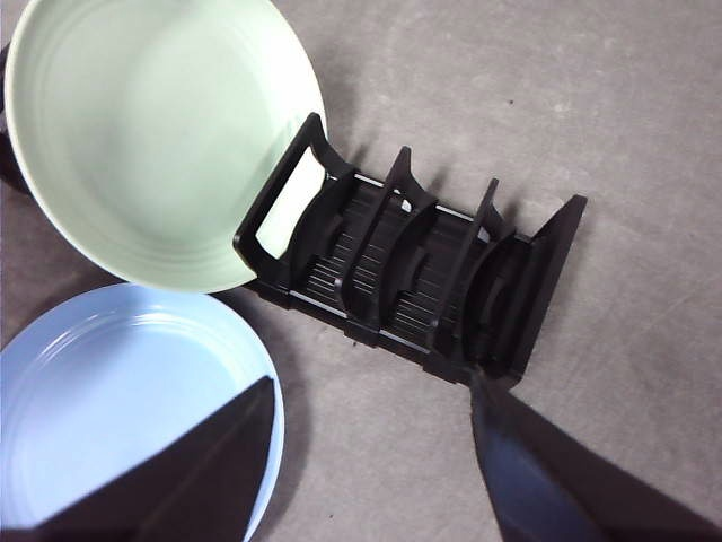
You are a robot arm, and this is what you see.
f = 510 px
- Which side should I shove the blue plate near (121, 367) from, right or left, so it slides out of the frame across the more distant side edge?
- left
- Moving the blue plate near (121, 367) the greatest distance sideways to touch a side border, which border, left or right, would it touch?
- right
